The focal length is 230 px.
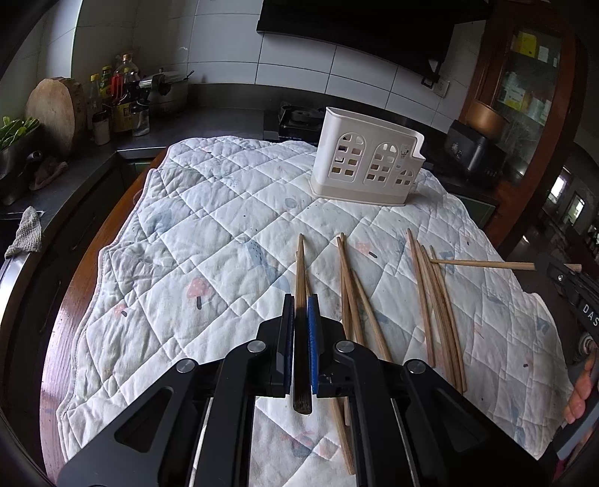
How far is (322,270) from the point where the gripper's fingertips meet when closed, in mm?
137

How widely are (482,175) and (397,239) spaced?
859 mm

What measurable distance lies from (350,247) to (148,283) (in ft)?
0.833

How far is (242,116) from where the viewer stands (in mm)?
782

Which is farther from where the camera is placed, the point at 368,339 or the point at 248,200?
the point at 248,200

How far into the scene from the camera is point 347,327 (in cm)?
21.3

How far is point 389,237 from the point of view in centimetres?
33.9

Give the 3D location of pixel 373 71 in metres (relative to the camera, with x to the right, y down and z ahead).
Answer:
(0.347, -0.828, 0.853)

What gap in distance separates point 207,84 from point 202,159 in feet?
2.257

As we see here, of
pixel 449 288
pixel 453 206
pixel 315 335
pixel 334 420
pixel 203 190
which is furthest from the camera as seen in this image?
pixel 453 206

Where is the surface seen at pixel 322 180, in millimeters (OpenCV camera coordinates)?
(33, -102, 369)

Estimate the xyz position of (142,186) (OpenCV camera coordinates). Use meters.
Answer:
(-0.288, -0.102, 0.335)

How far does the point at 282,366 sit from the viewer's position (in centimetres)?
7.4

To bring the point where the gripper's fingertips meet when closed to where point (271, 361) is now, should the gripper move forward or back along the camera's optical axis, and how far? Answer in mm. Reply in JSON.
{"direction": "back", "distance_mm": 54}

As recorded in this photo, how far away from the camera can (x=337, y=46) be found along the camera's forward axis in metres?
0.757

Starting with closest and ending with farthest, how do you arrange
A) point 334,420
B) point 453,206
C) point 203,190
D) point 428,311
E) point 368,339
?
point 334,420
point 368,339
point 428,311
point 203,190
point 453,206

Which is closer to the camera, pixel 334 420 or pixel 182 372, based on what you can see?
pixel 182 372

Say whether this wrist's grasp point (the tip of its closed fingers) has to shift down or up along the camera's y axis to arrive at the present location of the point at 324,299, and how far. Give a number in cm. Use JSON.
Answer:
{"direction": "down", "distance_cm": 2.5}

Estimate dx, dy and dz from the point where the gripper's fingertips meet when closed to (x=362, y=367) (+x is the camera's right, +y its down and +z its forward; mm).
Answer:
(21, 8, -62)

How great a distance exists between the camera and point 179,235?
0.262m

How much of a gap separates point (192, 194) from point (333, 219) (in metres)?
0.222

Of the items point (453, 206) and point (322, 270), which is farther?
point (453, 206)

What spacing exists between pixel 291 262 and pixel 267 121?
0.701 meters

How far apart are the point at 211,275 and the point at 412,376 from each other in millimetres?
217

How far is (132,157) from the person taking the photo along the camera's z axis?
19.39 inches

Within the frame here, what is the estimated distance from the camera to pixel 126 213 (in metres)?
0.280

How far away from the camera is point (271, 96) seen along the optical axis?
2.917 feet
